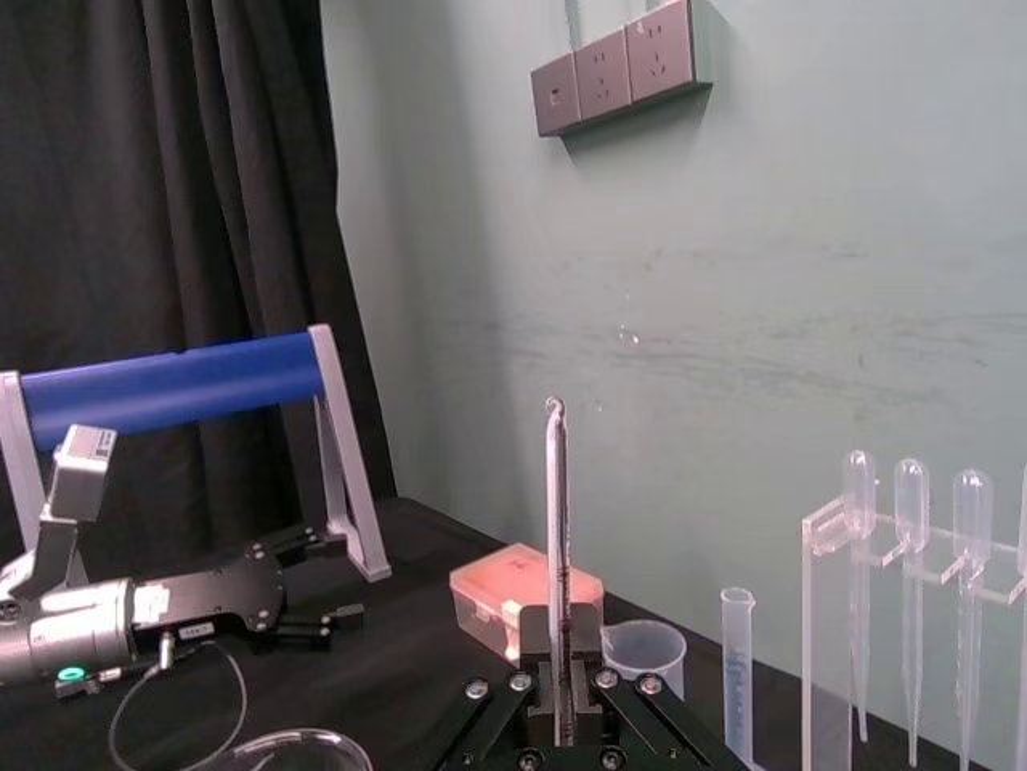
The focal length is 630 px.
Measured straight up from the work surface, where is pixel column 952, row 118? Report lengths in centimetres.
40.3

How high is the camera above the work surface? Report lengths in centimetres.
32.5

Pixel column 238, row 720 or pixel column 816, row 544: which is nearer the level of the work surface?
pixel column 238, row 720

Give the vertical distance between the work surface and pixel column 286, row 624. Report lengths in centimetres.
10.0

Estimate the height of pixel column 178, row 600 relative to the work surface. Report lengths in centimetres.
12.5

